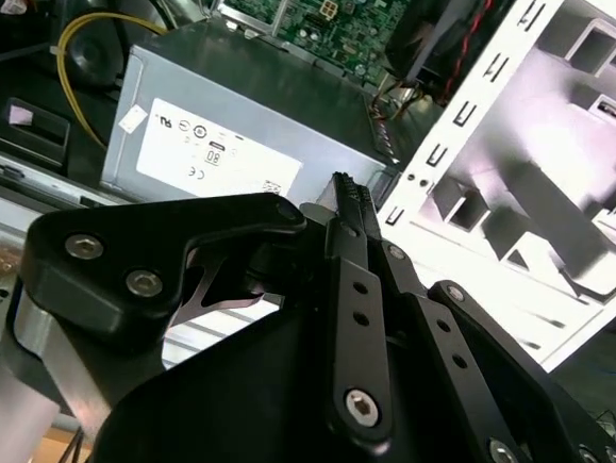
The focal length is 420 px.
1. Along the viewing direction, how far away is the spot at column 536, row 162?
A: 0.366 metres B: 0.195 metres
A
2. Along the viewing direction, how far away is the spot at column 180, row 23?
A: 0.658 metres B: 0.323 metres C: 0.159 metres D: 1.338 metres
B
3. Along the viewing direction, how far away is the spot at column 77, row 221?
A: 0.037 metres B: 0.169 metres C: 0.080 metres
C
